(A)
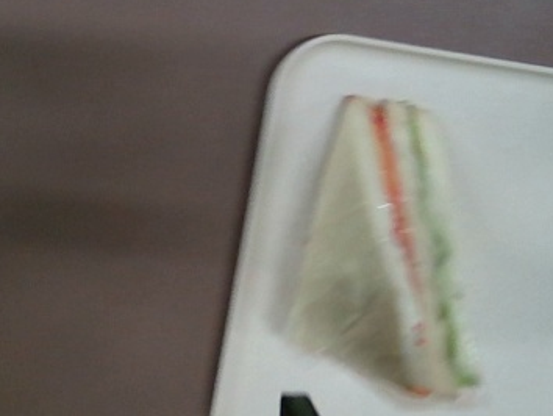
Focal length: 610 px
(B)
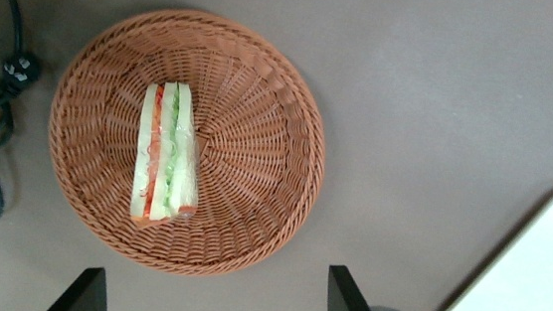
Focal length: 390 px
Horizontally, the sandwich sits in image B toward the left.
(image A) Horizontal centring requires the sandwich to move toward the left.
